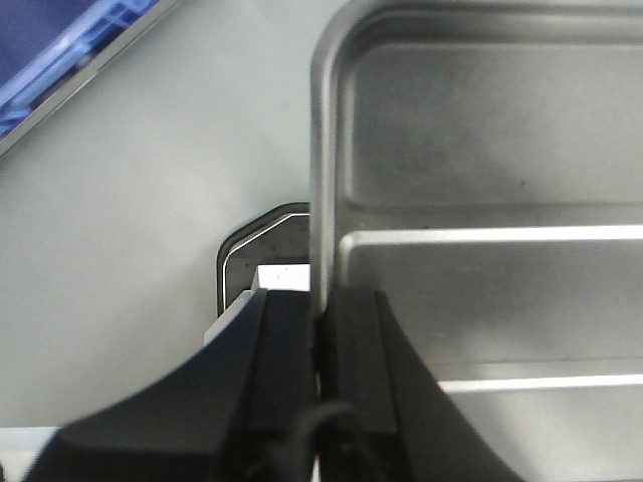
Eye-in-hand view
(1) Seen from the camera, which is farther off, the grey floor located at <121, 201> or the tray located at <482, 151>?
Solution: The grey floor.
